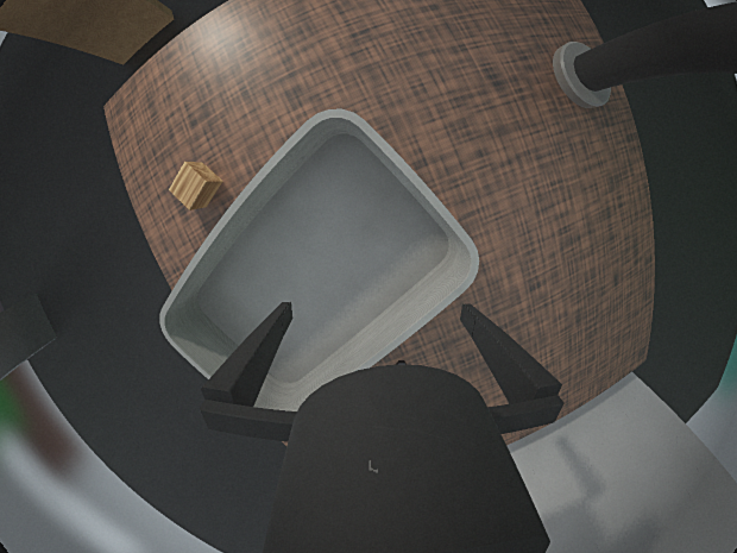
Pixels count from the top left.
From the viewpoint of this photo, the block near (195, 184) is 24 cm away.
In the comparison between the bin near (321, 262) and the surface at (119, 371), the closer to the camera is the bin near (321, 262).
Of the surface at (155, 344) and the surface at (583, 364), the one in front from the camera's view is the surface at (583, 364).
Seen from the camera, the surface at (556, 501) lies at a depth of 31 cm.
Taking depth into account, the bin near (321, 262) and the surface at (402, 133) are 16 cm apart.
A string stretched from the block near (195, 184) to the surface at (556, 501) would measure 71 cm.
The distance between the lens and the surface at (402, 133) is 26 cm.
